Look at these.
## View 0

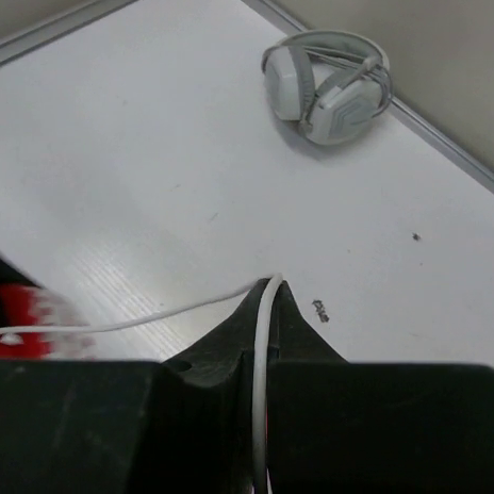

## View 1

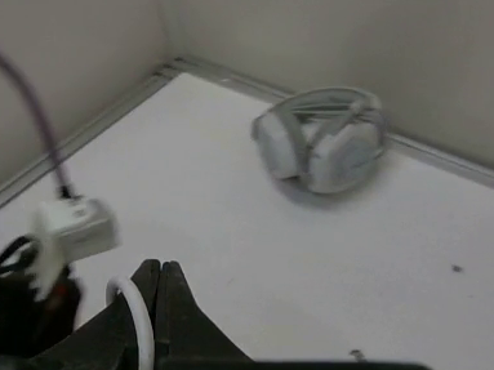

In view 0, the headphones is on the right.
